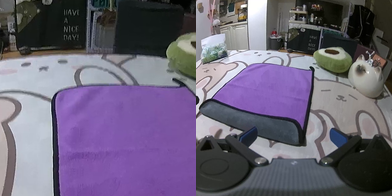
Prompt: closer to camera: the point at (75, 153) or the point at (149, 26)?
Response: point at (75, 153)

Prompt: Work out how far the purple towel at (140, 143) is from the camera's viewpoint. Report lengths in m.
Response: 0.318

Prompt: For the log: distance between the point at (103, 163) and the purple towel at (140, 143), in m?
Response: 0.067

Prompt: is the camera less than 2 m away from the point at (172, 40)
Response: Yep

